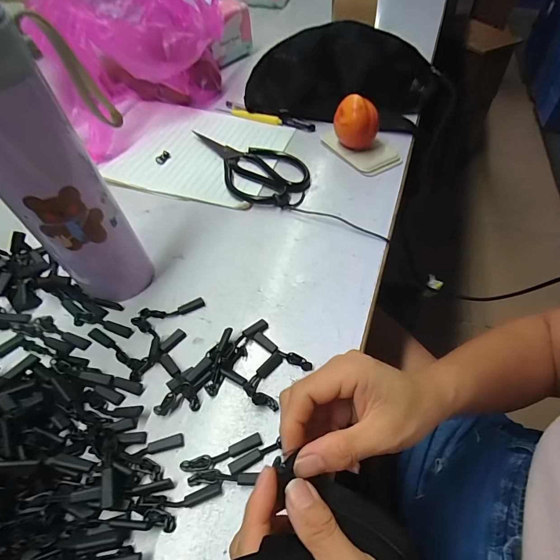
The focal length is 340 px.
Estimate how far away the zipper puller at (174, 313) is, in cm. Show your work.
Edges: (139, 317), (205, 303)
True size ≈ 6.1 cm
Size in the image = √((205 - 139)² + (317 - 303)²) = 67 px
Depth = focal length × true size / size in the image = 340 × 6.1 / 67 = 31.0 cm
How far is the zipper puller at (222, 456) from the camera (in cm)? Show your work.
Edges: (182, 470), (262, 439)
True size ≈ 6.2 cm
Size in the image = √((262 - 182)² + (470 - 439)²) = 86 px
Depth = focal length × true size / size in the image = 340 × 6.2 / 86 = 24.5 cm
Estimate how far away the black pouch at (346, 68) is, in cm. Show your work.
Edges: (255, 64), (451, 87)
True size ≈ 27.8 cm
Size in the image = √((451 - 255)² + (87 - 64)²) = 197 px
Depth = focal length × true size / size in the image = 340 × 27.8 / 197 = 48.0 cm
